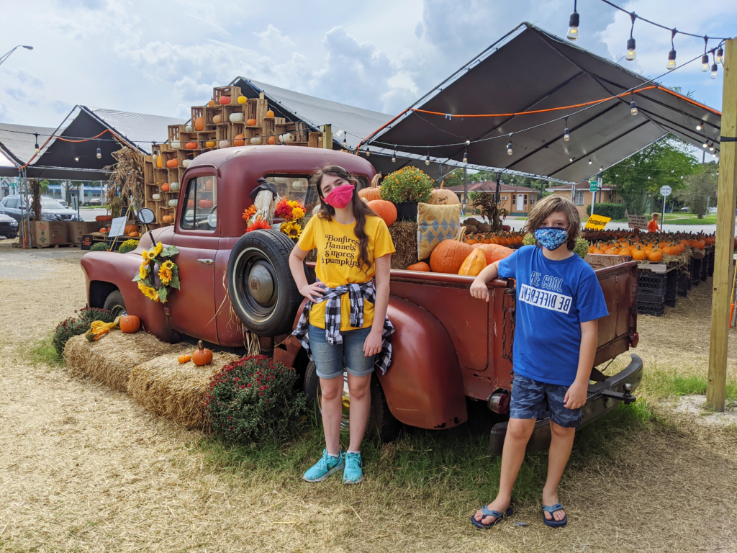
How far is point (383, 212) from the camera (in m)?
3.73
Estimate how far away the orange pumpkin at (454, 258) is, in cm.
344.3
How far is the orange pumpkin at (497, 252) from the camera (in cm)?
331.8
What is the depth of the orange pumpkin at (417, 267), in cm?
352.5
